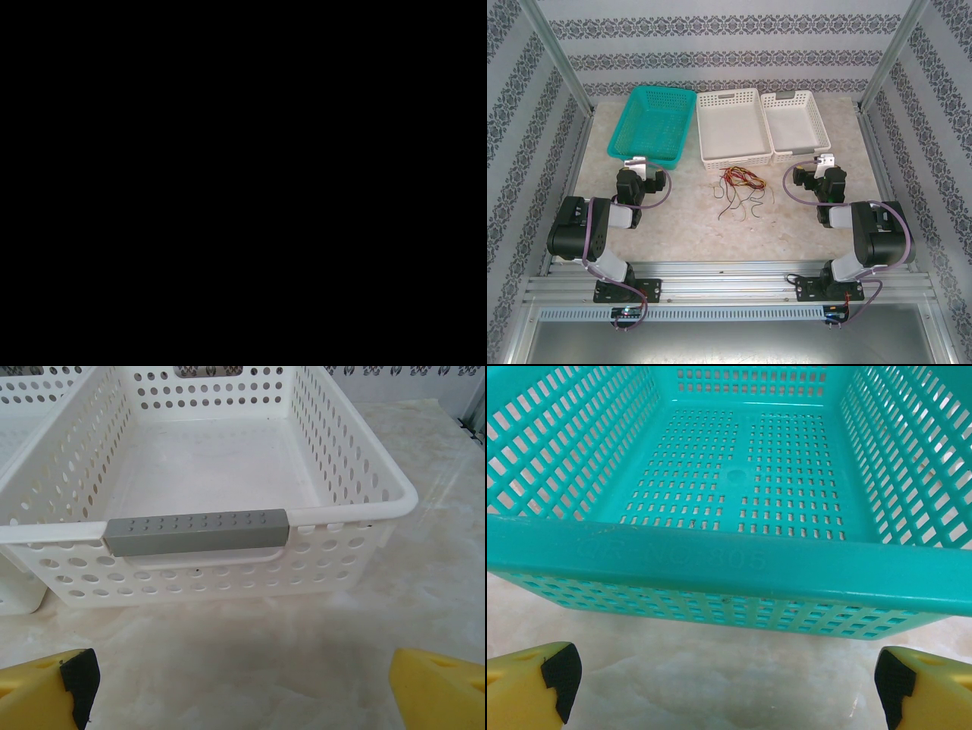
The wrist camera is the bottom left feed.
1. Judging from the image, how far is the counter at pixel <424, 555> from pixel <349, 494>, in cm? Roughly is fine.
8
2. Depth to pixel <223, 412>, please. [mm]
363
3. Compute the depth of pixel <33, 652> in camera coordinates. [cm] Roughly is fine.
18
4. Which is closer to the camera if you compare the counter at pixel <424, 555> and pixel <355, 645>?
pixel <355, 645>
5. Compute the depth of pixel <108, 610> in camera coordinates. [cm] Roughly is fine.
20
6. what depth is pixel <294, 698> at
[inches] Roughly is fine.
6
